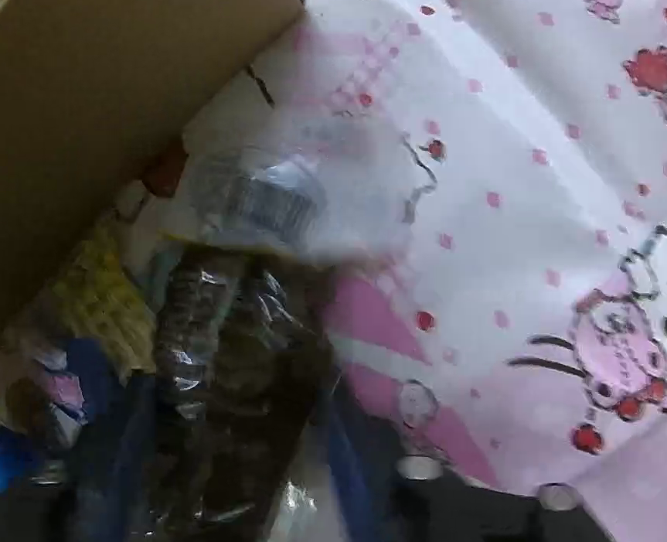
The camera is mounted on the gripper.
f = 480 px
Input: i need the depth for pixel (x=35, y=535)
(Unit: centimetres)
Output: 5.4
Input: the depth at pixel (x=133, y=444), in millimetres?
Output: 86
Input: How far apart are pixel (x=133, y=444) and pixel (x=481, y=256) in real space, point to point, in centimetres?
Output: 8.7
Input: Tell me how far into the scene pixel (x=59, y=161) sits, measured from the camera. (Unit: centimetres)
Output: 9.6
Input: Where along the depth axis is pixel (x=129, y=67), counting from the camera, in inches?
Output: 3.4
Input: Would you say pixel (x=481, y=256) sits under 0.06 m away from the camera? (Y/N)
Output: N
